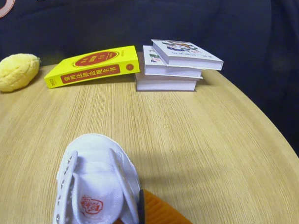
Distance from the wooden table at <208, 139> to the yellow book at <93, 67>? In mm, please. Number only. 324
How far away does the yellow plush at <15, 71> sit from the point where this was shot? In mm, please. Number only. 343
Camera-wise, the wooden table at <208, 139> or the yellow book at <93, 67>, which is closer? wooden table
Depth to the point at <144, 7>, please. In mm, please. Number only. 526
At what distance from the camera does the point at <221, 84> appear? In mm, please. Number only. 459
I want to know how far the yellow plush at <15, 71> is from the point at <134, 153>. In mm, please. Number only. 444
